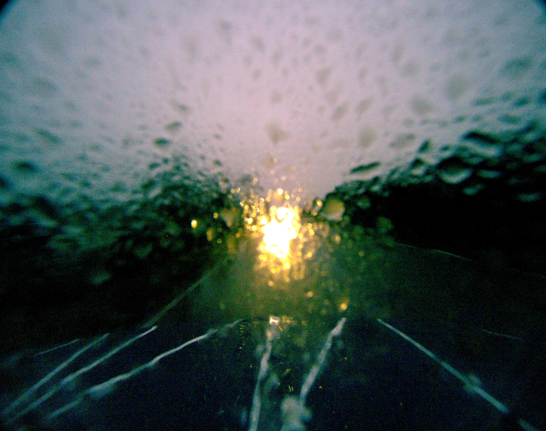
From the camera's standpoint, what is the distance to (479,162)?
10.9 metres

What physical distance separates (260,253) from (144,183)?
909cm

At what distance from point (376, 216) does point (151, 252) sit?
67.9 feet

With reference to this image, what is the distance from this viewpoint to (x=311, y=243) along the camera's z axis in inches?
454

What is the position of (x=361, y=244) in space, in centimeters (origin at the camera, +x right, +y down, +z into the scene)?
(470, 154, 1073)

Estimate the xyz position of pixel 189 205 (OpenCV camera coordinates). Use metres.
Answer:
(-7.26, -0.80, 17.63)

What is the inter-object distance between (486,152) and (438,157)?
19.7ft

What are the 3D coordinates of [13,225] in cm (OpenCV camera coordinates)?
(-2422, 96, 1926)

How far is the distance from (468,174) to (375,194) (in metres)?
11.7

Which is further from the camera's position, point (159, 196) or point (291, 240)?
point (159, 196)

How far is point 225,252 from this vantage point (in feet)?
31.7

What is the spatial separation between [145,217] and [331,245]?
157ft

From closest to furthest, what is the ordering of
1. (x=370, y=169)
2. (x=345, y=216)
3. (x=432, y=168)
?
(x=432, y=168) < (x=370, y=169) < (x=345, y=216)

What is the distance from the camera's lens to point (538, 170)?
26.5 ft

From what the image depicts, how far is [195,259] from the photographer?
7875mm

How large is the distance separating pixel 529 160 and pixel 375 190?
15.2m

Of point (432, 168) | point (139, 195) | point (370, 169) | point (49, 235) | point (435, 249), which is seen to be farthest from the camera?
point (370, 169)

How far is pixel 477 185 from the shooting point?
1094 centimetres

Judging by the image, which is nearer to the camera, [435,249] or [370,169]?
[435,249]

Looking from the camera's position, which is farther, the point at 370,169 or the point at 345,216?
the point at 345,216

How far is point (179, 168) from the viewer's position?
14.8 m

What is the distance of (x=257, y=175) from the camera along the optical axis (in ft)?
208

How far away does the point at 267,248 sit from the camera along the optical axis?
10166 millimetres
